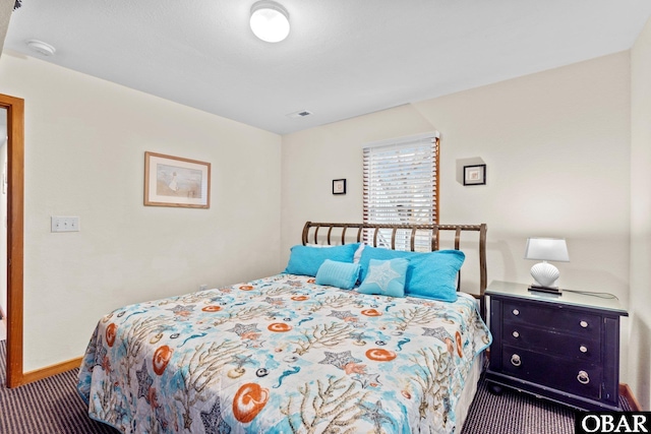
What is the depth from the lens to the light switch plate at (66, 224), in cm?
253.7
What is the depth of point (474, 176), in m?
2.795
